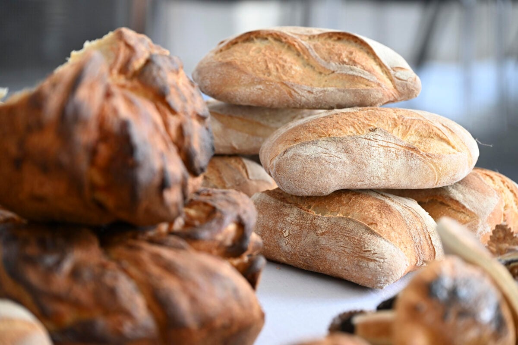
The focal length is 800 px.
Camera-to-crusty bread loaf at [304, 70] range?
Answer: 90.2 centimetres
